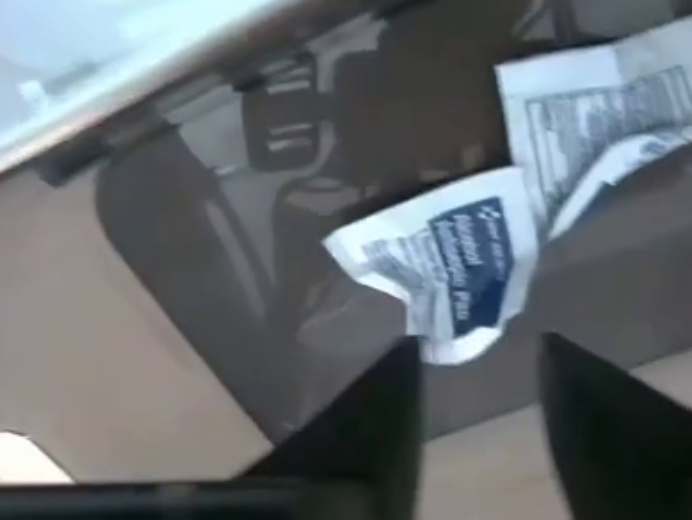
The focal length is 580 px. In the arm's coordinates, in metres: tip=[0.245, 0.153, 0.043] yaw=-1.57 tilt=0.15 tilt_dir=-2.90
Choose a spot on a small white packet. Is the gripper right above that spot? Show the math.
Small white packet: at (443, 250)
Spot straight below the gripper: (458, 258)
Gap right in the picture: about -0.003 m
Gap up in the picture: about 0.002 m
Picture right, in the arm's axes = (cos(yaw), sin(yaw)) = (cos(-1.57), sin(-1.57)) = (0.001, -1.000)
Picture up, in the arm's axes = (-sin(yaw), cos(yaw)) = (1.000, 0.001)
Move = gap right * picture right + gap up * picture up = -0.003 * (0.001, -1.000) + 0.002 * (1.000, 0.001) = (0.002, 0.003) m
New position = tip + move = (0.245, 0.153) + (0.002, 0.003) = (0.247, 0.156) m
Length of the move = sqrt(0.002^2 + 0.003^2) = 0.004 m
Lined up (within 0.02 m)? 0.004 < 0.02, so yes
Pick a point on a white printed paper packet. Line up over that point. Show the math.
White printed paper packet: at (598, 95)
Spot straight below the gripper: (458, 258)
Gap right in the picture: about 0.033 m
Gap up in the picture: about 0.038 m
Picture right, in the arm's axes = (cos(yaw), sin(yaw)) = (cos(-1.57), sin(-1.57)) = (0.001, -1.000)
Picture up, in the arm's axes = (-sin(yaw), cos(yaw)) = (1.000, 0.001)
Move = gap right * picture right + gap up * picture up = 0.033 * (0.001, -1.000) + 0.038 * (1.000, 0.001) = (0.038, -0.033) m
New position = tip + move = (0.245, 0.153) + (0.038, -0.033) = (0.283, 0.120) m
Length of the move = sqrt(0.038^2 + (-0.033)^2) = 0.050 m
Lined up to begin with (within 0.02 m)? 0.050 >= 0.02, so no
